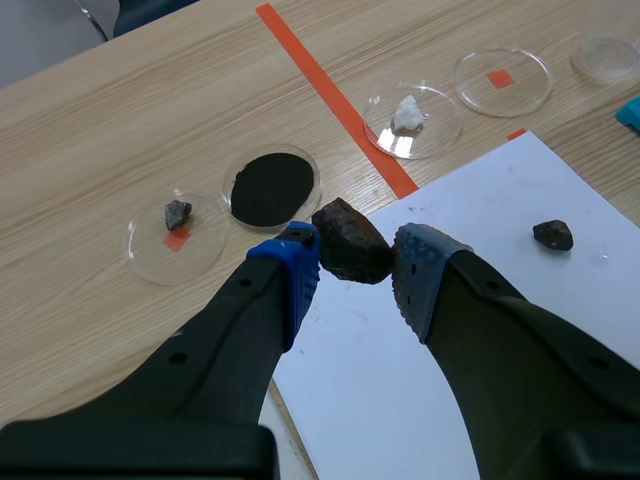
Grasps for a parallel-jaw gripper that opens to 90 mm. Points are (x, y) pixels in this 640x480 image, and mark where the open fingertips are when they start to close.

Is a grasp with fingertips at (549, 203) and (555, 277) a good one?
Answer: Yes

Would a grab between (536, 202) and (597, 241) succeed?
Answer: No

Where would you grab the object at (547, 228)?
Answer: [[520, 219], [581, 260]]

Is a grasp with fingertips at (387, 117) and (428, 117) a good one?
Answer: Yes

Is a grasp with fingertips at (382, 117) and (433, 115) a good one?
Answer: Yes

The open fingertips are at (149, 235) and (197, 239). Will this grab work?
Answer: No

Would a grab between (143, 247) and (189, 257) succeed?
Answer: No

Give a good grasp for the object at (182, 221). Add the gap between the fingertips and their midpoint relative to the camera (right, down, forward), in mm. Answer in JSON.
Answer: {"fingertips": [[162, 217], [199, 223]], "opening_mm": 37, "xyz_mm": [-127, -24, 349]}

